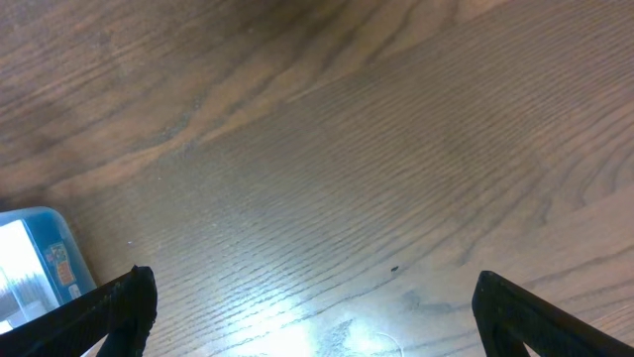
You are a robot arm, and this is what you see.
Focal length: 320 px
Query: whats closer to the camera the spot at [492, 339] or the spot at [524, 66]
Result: the spot at [492, 339]
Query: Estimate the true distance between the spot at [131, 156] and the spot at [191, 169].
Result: 47 millimeters
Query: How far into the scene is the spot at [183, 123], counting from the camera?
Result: 245 millimeters
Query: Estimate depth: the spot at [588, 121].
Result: 258 millimeters
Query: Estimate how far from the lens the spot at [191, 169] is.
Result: 248 millimeters
